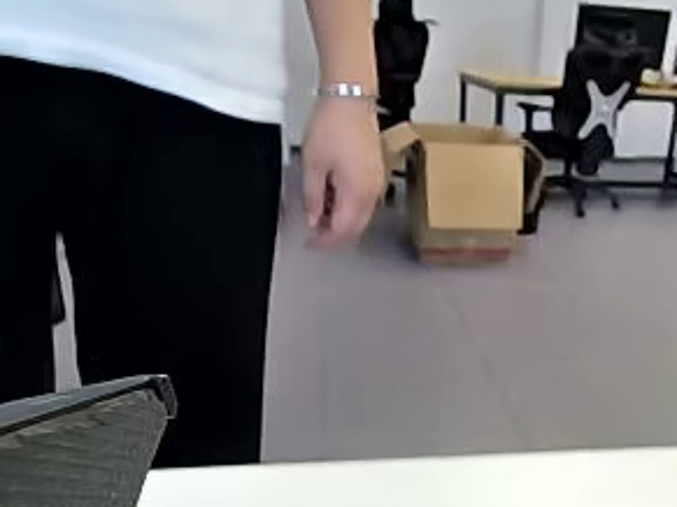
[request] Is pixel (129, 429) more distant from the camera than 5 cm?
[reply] yes
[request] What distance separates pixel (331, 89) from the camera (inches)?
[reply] 28.5 in
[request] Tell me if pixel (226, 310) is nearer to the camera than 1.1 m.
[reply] yes
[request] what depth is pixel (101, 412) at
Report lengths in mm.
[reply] 87 mm
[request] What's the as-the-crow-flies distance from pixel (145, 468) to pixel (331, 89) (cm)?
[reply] 65.4 cm
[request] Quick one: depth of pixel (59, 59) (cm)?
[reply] 57.5 cm
